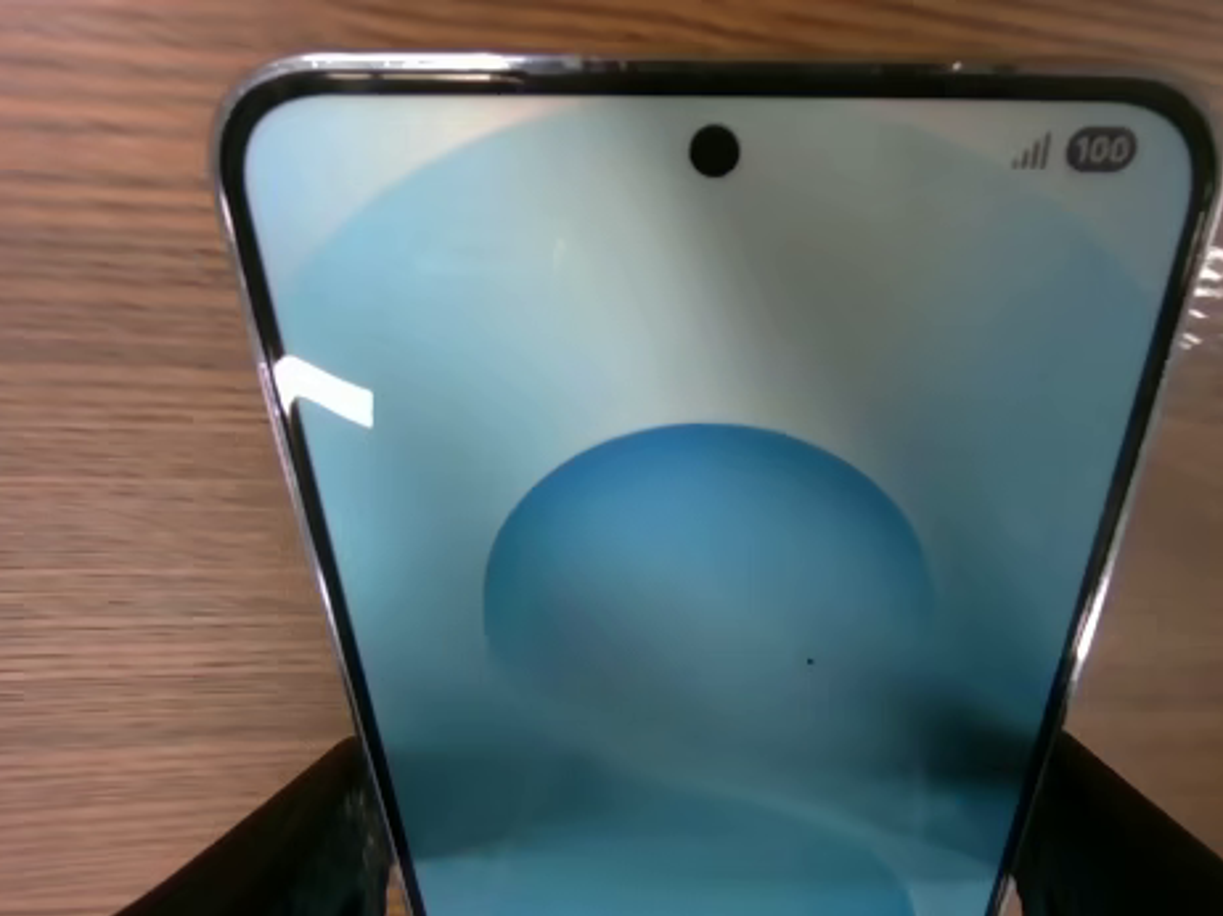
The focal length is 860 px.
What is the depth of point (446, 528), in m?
0.078
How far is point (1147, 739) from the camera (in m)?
0.181
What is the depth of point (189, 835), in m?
0.149
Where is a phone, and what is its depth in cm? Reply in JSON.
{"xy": [716, 321], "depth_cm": 7.0}
